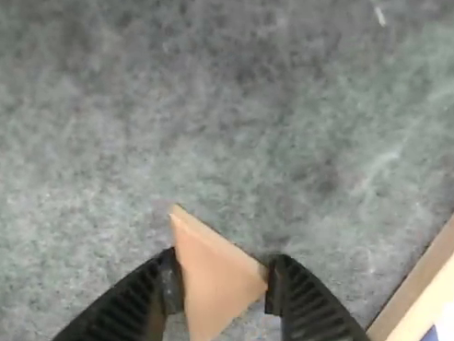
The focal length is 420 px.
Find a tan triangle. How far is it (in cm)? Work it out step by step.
Position in the image: (222, 277)
Edge pixels: (183, 279), (262, 266)
Size in the image = √((262 − 183)² + (279 − 266)²) = 80 px
Physical size ≈ 2.4 cm
Distance from the camera = focal length × physical size / size in the image = 420 × 2.4 / 80 = 12.6 cm
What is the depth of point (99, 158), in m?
0.112
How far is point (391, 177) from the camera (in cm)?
12.1
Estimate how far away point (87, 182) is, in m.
0.114
